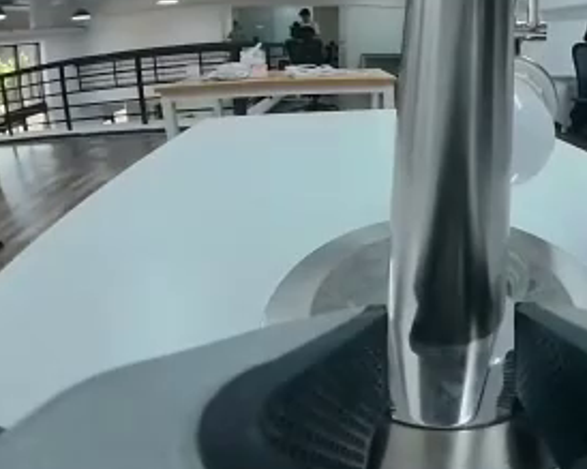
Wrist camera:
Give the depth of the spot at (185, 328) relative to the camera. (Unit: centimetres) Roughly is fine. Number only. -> 20
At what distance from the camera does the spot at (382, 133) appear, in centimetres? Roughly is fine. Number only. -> 47
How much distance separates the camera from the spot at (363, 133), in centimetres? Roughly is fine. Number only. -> 48
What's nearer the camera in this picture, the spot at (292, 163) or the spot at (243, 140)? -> spot at (292, 163)
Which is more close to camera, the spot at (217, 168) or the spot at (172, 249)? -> spot at (172, 249)
